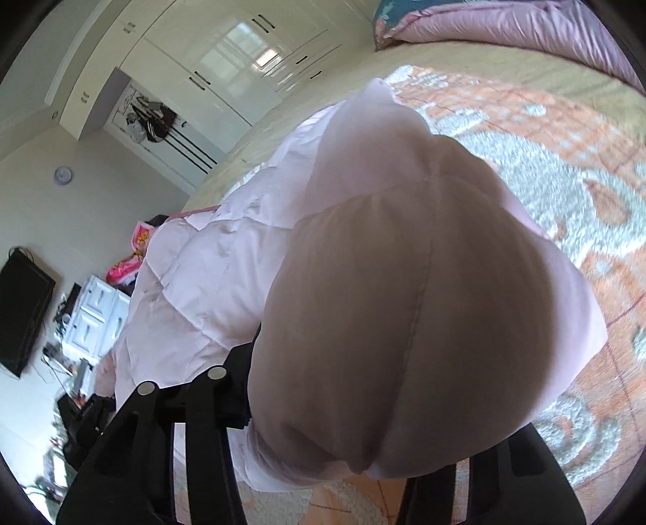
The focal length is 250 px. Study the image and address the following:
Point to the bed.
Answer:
(565, 170)

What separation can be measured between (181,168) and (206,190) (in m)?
2.347

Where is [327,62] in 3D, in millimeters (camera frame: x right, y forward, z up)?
(61, 1746, 1894)

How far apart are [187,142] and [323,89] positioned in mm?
2547

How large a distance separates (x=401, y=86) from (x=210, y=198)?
732mm

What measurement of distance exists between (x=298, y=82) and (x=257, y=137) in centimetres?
148.7

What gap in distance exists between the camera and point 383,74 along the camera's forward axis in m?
0.469

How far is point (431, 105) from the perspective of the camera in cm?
25.4

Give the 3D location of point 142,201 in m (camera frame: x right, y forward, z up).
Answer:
(-2.031, 2.217, 0.726)

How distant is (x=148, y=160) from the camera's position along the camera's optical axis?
8.217 feet

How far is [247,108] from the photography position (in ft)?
6.425

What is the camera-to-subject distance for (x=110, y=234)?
1.686 meters

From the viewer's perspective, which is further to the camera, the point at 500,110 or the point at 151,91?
the point at 151,91

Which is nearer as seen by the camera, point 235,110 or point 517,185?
point 517,185

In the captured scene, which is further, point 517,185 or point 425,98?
point 425,98

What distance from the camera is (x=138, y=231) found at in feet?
6.231

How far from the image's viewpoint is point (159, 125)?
215.2cm

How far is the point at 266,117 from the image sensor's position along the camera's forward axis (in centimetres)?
119.0
